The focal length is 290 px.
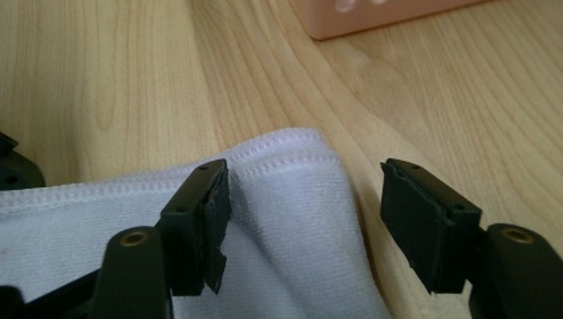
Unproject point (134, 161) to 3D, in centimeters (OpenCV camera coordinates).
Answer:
(-6.2, 0.1, 12.2)

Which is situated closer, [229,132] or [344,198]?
[344,198]

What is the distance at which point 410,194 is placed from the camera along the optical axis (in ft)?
0.249

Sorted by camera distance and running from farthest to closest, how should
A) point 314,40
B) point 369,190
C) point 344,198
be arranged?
point 314,40 > point 369,190 > point 344,198

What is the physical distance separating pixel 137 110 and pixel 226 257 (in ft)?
0.271

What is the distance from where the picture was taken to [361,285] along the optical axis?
78 mm

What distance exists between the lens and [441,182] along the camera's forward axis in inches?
2.94

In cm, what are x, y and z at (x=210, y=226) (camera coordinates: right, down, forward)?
(-1.7, 1.6, 6.9)

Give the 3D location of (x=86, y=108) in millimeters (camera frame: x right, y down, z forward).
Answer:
(-90, -24, 133)

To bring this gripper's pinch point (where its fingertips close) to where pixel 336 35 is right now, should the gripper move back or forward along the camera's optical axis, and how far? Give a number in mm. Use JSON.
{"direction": "forward", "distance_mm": 21}

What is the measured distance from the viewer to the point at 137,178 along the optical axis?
0.315 ft

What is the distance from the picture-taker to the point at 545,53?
0.128 metres

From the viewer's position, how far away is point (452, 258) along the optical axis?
64 mm

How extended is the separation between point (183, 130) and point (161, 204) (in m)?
0.043

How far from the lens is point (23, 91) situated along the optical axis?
0.452 feet

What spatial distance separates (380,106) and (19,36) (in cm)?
18.5

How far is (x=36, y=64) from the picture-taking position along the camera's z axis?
14.3 centimetres

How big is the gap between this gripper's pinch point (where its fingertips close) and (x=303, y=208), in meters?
0.030

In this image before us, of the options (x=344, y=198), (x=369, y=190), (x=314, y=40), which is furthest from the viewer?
(x=314, y=40)

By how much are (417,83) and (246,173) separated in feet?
0.290

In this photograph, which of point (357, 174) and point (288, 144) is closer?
point (288, 144)

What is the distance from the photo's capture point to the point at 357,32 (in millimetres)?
137

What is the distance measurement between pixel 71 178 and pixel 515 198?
0.178 meters

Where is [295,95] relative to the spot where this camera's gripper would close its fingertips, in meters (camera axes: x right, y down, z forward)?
(-0.002, -0.035, 0.016)

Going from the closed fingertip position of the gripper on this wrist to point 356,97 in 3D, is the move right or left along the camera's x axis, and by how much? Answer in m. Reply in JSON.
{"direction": "right", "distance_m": 0.024}

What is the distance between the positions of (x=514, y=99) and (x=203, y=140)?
5.24 inches

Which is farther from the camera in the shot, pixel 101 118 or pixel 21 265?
pixel 101 118
